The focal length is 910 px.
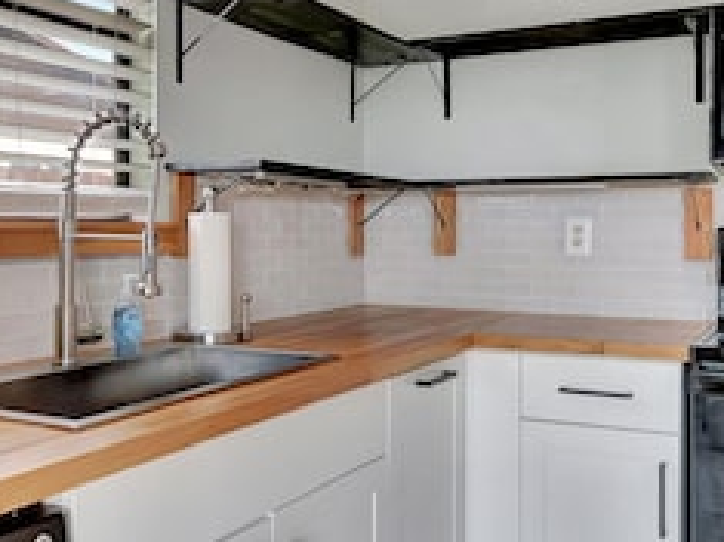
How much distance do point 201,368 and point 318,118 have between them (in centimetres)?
120

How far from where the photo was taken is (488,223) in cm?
305

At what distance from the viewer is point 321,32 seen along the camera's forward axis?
9.10ft

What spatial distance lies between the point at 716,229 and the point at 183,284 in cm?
155

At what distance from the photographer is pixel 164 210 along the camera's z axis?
224cm

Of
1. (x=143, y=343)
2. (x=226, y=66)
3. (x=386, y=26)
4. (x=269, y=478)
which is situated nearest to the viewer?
(x=269, y=478)

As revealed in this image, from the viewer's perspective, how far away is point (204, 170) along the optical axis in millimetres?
2118

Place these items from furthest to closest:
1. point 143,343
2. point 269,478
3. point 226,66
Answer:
point 226,66 → point 143,343 → point 269,478

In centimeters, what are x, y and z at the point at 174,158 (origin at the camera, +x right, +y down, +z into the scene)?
(-48, -29, 228)

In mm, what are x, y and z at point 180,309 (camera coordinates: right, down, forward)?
(-461, 94, 2282)

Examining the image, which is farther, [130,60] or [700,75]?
[700,75]

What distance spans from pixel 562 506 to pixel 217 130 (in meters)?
1.33

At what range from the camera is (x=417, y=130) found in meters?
3.19

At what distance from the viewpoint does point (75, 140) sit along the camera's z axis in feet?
6.16

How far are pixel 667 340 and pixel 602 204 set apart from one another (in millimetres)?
676

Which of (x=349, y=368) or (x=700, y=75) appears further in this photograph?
(x=700, y=75)

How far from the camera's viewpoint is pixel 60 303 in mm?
1803

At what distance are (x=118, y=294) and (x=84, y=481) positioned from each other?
0.97 meters

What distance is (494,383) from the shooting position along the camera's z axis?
2405mm

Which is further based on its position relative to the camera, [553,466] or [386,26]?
[386,26]

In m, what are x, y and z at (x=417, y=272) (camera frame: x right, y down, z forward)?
(0.19, 0.00, 3.16)

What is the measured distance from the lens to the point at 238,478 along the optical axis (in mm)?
1507

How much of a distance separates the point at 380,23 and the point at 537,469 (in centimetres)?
171
